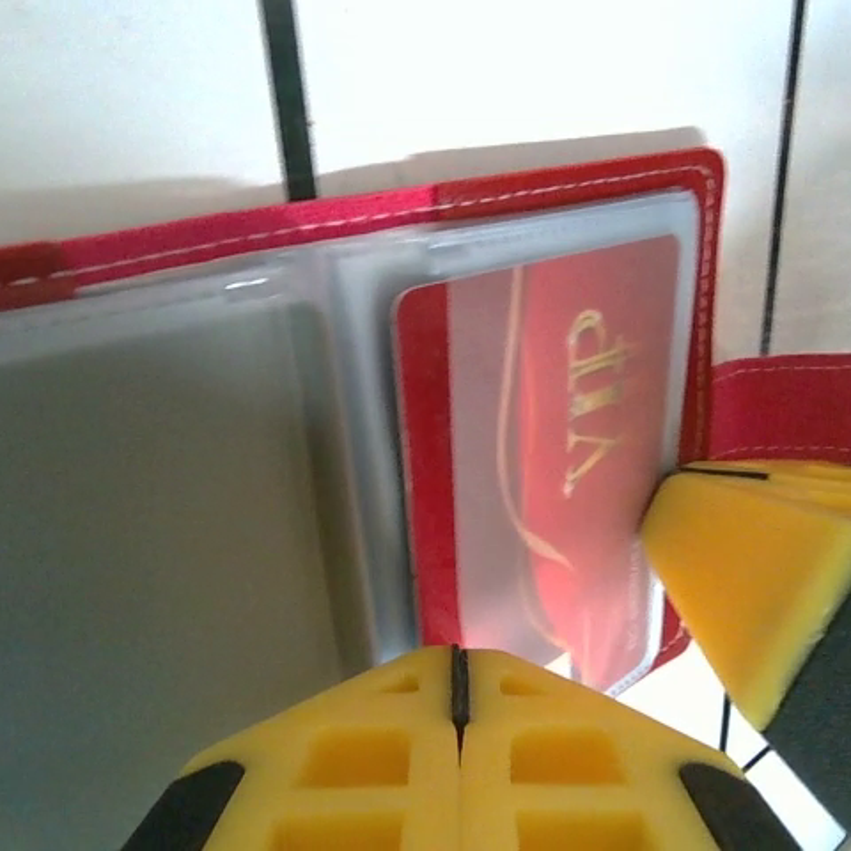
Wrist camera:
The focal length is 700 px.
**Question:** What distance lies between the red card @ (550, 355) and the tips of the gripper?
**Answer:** About 4.7 cm

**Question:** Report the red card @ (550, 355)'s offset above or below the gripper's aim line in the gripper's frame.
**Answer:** 3.7 cm up

